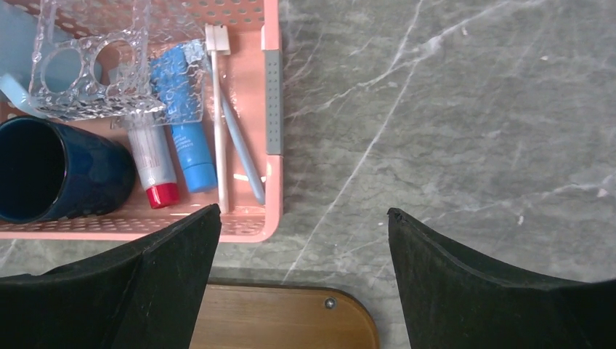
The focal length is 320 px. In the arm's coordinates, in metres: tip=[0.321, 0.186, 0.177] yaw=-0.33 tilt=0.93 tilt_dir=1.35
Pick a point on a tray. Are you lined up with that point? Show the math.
Tray: pixel (250, 69)
Spot straight below the gripper: (332, 200)
Error right in the picture ≈ -0.082 m
Error up in the picture ≈ 0.132 m
Picture right, in the arm's axes = (cos(yaw), sin(yaw)) = (cos(-0.33), sin(-0.33)) = (0.946, -0.324)
Picture up, in the arm's axes = (-sin(yaw), cos(yaw)) = (0.324, 0.946)
Move = error right · picture right + error up · picture up = -0.082 · (0.946, -0.324) + 0.132 · (0.324, 0.946) = (-0.035, 0.151) m
New position = tip + move = (0.321, 0.186) + (-0.035, 0.151) = (0.286, 0.337) m
Distance to move = √((-0.035)² + 0.151²) = 0.155 m
Lined up (within 0.02 m)? 0.155 ≥ 0.02, so no
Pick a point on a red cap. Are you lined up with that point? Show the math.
Red cap: pixel (163, 194)
Spot straight below the gripper: (332, 200)
Error right in the picture ≈ -0.160 m
Error up in the picture ≈ 0.005 m
Picture right, in the arm's axes = (cos(yaw), sin(yaw)) = (cos(-0.33), sin(-0.33)) = (0.946, -0.324)
Picture up, in the arm's axes = (-sin(yaw), cos(yaw)) = (0.324, 0.946)
Move = error right · picture right + error up · picture up = -0.160 · (0.946, -0.324) + 0.005 · (0.324, 0.946) = (-0.150, 0.057) m
New position = tip + move = (0.321, 0.186) + (-0.150, 0.057) = (0.171, 0.243) m
Distance to move = √((-0.150)² + 0.057²) = 0.160 m
Lined up (within 0.02 m)? 0.160 ≥ 0.02, so no
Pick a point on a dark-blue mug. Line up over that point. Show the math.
Dark-blue mug: pixel (67, 169)
Spot straight below the gripper: (332, 200)
Error right in the picture ≈ -0.205 m
Error up in the picture ≈ 0.026 m
Picture right, in the arm's axes = (cos(yaw), sin(yaw)) = (cos(-0.33), sin(-0.33)) = (0.946, -0.324)
Picture up, in the arm's axes = (-sin(yaw), cos(yaw)) = (0.324, 0.946)
Move = error right · picture right + error up · picture up = -0.205 · (0.946, -0.324) + 0.026 · (0.324, 0.946) = (-0.186, 0.091) m
New position = tip + move = (0.321, 0.186) + (-0.186, 0.091) = (0.135, 0.277) m
Distance to move = √((-0.186)² + 0.091²) = 0.207 m
Lined up already (within 0.02 m)? 0.207 ≥ 0.02, so no
